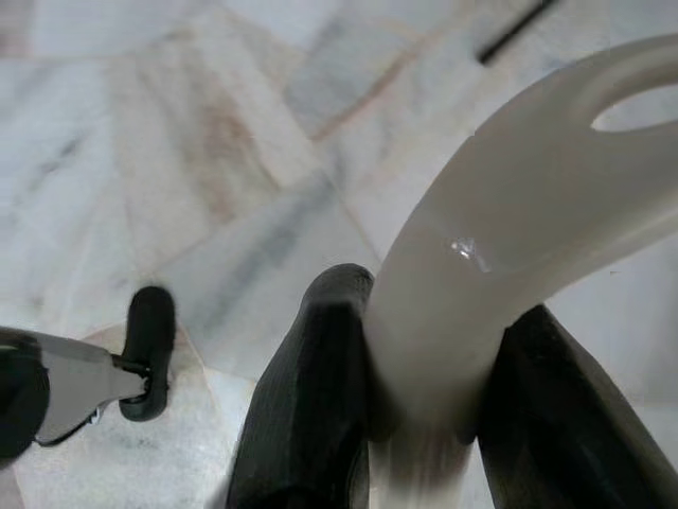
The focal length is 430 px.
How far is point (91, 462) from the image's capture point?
63.3 cm

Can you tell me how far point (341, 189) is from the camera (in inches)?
26.34

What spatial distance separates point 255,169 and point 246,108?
9.9 centimetres

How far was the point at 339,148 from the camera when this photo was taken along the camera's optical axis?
67.4 centimetres

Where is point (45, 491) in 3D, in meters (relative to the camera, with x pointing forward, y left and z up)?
(0.634, 0.435, -0.361)

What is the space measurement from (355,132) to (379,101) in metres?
0.063

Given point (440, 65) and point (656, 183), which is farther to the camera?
point (440, 65)

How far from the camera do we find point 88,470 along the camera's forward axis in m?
0.632

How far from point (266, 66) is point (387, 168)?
25.3 centimetres

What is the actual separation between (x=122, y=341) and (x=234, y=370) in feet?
0.582

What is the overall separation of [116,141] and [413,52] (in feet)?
1.616

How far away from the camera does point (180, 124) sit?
2.226 ft

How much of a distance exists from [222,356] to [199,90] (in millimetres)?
418

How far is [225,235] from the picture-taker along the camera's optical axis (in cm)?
66.0

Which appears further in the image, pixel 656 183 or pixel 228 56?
pixel 228 56

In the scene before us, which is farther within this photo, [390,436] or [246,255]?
[246,255]

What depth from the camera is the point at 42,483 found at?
0.635 metres

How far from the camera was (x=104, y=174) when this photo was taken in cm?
67.2

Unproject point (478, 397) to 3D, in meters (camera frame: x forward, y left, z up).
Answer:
(0.067, -0.022, -0.024)

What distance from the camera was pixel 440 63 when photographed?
68.0 cm

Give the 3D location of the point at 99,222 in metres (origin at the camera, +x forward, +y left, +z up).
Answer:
(0.666, 0.374, 0.039)
